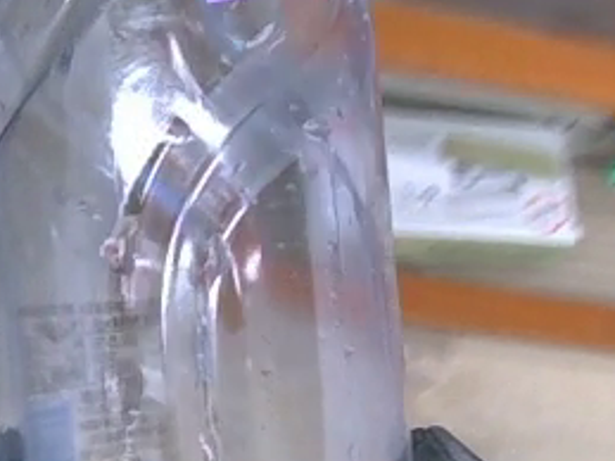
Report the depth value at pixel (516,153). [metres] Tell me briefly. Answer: Along the camera's viewing axis, pixel (516,153) is 0.439 metres out.
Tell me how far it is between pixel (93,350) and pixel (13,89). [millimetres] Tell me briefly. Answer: Going straight from pixel (93,350) to pixel (13,89) covers 32 millimetres.
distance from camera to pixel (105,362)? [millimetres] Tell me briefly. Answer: Pixel (105,362) sits 117 millimetres from the camera.
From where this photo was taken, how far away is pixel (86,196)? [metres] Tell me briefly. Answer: The depth of pixel (86,196) is 0.119 metres.
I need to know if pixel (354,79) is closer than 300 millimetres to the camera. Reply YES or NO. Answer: YES
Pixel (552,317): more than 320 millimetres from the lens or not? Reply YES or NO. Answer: YES
